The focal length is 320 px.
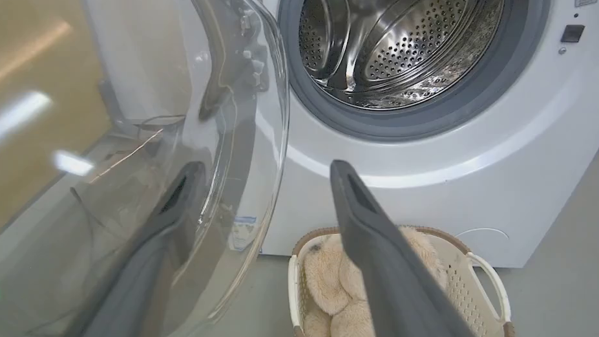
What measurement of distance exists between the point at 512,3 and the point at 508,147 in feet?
0.686

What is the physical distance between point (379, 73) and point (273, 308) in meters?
0.620

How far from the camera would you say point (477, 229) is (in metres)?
0.600

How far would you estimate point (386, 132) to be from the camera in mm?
514

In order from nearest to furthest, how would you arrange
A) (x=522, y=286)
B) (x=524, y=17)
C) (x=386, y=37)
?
(x=524, y=17) → (x=522, y=286) → (x=386, y=37)

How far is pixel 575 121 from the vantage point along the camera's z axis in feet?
1.511

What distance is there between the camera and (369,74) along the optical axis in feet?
2.756

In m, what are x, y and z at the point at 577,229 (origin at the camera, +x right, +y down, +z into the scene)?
(0.656, 0.144, 0.779)

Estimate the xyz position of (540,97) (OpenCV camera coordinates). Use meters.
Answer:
(0.343, -0.101, 0.462)

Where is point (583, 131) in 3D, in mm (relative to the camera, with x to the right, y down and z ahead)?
(409, -53, 468)

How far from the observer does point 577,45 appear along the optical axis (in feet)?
1.358

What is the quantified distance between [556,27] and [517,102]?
0.107m

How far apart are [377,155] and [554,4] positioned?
29.9 cm

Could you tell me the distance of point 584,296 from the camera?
0.645 metres

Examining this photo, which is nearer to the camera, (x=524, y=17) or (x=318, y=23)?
(x=524, y=17)

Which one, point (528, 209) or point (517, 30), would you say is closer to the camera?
point (517, 30)

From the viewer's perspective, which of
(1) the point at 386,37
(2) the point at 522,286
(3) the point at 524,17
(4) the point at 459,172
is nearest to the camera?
(3) the point at 524,17

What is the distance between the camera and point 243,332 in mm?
597

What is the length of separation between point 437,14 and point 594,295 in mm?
661

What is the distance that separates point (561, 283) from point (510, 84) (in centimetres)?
47.4

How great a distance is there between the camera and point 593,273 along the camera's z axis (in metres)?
0.684

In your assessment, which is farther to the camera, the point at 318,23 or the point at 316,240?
the point at 318,23

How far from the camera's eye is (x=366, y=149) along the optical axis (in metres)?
0.530
